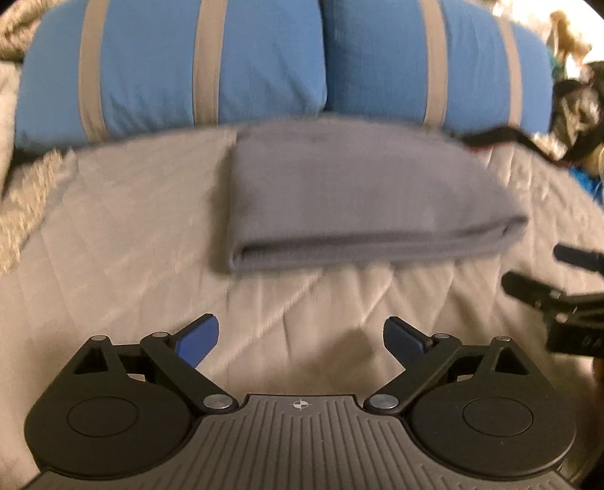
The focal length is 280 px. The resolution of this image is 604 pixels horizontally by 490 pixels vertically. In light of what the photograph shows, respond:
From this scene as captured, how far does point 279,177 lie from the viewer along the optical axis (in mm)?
215

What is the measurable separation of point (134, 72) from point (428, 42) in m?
0.497

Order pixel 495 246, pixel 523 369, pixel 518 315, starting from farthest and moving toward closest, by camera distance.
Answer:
pixel 495 246
pixel 518 315
pixel 523 369

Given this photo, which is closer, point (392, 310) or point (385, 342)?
point (385, 342)

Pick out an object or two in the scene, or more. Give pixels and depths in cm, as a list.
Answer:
- quilted bedspread (113,241): 22.0 cm
- folded grey garment (362,203): 20.0 cm

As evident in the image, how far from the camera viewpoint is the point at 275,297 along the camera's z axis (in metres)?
0.180

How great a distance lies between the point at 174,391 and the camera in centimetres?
6.6

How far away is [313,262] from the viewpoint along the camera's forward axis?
19.2cm

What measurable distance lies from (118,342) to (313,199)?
0.166 m

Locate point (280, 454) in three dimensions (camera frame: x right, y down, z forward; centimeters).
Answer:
(-0.4, 3.9, 4.5)

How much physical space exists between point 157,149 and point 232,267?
11.88 inches

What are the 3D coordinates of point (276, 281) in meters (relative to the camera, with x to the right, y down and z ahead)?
(-0.016, 0.019, 0.189)

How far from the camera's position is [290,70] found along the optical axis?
0.369m

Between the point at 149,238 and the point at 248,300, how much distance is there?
0.119 m

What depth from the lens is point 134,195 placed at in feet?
0.918

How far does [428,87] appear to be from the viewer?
396 millimetres

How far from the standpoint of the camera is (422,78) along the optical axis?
38.8 cm

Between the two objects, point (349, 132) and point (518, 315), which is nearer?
point (518, 315)
